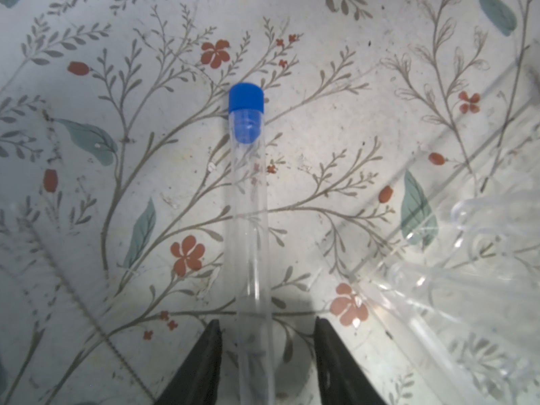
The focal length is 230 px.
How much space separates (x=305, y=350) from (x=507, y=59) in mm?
168

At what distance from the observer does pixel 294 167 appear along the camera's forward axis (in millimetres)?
107

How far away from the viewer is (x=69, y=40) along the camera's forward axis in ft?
0.349

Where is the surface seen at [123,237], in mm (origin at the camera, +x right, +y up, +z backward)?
(-65, -14, -100)

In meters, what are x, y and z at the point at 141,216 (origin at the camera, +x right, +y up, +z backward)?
(-0.057, -0.006, -0.101)

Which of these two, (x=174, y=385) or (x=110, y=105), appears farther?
(x=110, y=105)

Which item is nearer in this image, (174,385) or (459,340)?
(174,385)

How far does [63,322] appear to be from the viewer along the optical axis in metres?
0.095

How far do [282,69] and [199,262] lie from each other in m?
0.093

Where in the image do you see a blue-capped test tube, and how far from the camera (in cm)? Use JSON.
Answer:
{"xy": [247, 210], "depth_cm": 10.3}

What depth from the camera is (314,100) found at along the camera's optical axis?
0.361 ft

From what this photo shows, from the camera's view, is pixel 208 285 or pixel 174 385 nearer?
pixel 174 385

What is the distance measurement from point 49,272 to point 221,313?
75mm

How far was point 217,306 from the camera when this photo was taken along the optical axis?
0.099 metres

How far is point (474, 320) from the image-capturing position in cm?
10.3

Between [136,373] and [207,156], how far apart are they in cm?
9.2

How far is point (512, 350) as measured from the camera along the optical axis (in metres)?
0.103

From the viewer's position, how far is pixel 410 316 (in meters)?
0.103
